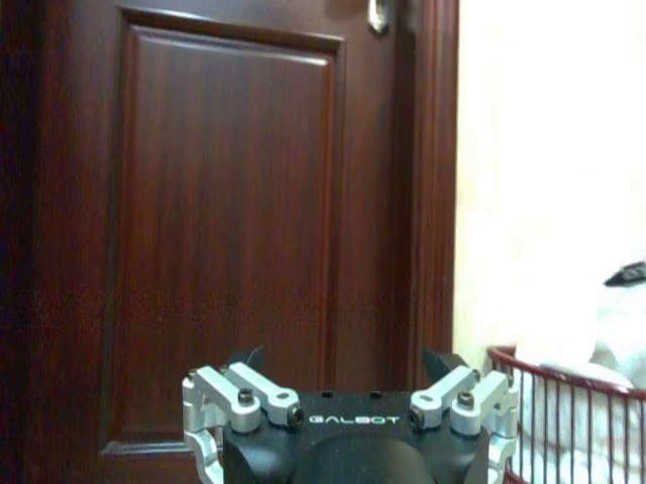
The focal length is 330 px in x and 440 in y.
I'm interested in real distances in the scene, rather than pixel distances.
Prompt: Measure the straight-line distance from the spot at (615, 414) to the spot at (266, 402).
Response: about 51.5 centimeters

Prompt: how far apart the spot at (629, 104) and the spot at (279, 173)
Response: about 72.8 centimeters

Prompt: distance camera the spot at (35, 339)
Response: about 56.9 centimeters

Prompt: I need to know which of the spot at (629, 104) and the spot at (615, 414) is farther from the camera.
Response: the spot at (629, 104)

